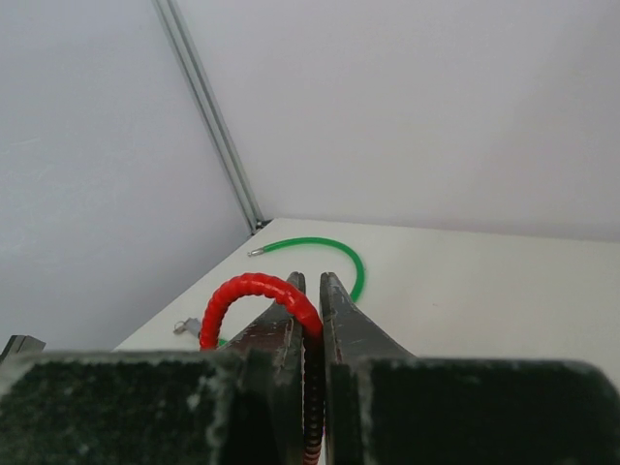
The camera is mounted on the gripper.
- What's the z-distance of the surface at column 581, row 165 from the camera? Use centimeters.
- 52.3 centimetres
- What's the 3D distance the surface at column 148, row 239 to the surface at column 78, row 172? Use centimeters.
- 17.0 centimetres
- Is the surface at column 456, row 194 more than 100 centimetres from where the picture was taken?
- Nope
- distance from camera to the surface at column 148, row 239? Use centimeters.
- 79.1 centimetres
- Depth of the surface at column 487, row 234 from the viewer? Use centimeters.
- 63.2 centimetres
